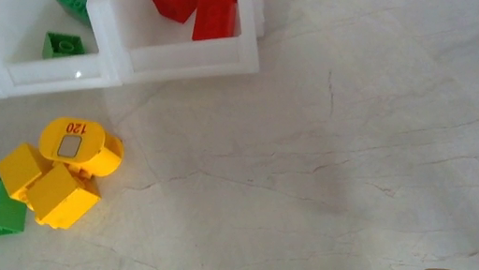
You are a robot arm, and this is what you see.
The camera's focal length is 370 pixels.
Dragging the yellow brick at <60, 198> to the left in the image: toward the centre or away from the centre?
Away from the centre.
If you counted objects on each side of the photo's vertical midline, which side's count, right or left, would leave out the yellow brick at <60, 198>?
Right.
